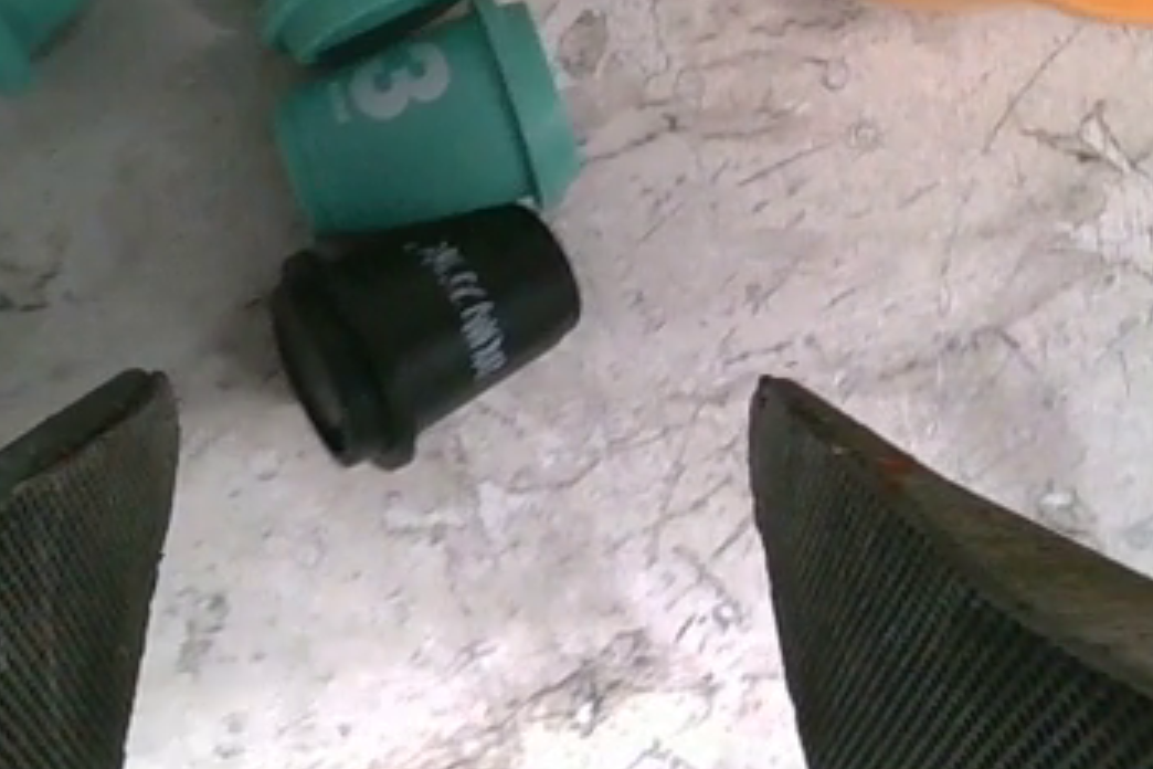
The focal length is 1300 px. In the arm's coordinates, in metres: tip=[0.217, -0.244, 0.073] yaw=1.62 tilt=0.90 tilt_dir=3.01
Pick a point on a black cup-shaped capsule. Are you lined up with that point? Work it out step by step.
Black cup-shaped capsule: at (412, 323)
Spot straight below the gripper: (368, 371)
Error right in the picture ≈ 0.006 m
Error up in the picture ≈ 0.007 m
Picture right, in the arm's axes = (cos(yaw), sin(yaw)) = (cos(1.62), sin(1.62)) = (-0.049, 0.999)
Picture up, in the arm's axes = (-sin(yaw), cos(yaw)) = (-0.999, -0.049)
Move = error right · picture right + error up · picture up = 0.006 · (-0.049, 0.999) + 0.007 · (-0.999, -0.049) = (-0.007, 0.006) m
Goal = tip + move = (0.217, -0.244) + (-0.007, 0.006) = (0.210, -0.238) m
Length of the move = √((-0.007)² + 0.006²) = 0.009 m
Lined up (within 0.02 m)? 0.009 < 0.02, so yes
